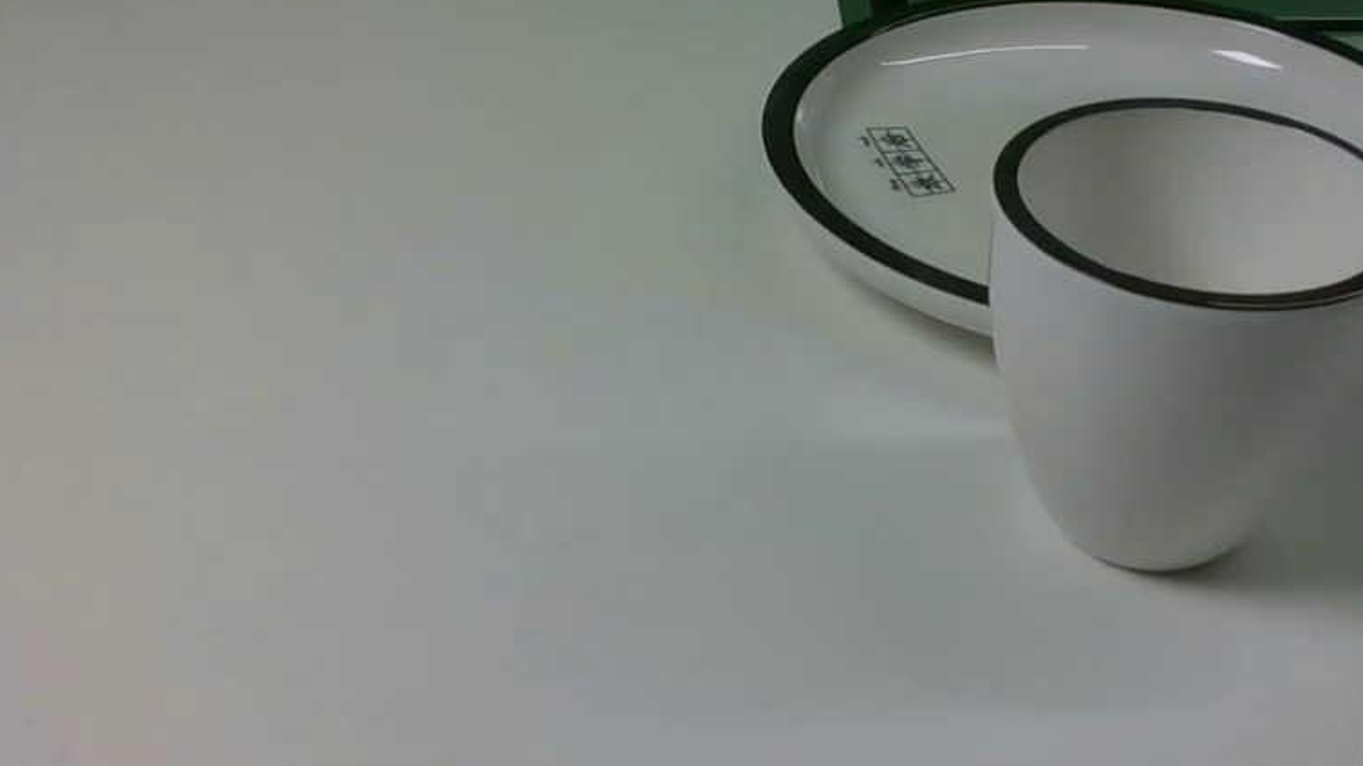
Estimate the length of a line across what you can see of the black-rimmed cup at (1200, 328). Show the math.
Real size ≈ 9.1 cm
Opposite edges: (1189, 567), (1212, 103)
Apparent size = √((1212 - 1189)² + (567 - 103)²) = 465 px
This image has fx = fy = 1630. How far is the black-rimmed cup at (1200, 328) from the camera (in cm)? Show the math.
Depth = focal length × real size / apparent size = 1630 × 9.1 / 465 = 31.9 cm
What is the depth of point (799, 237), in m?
0.421
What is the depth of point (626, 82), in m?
0.488
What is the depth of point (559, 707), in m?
0.289
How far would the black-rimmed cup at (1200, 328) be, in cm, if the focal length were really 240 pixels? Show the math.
Depth = focal length × real size / apparent size = 240 × 9.1 / 465 = 4.7 cm
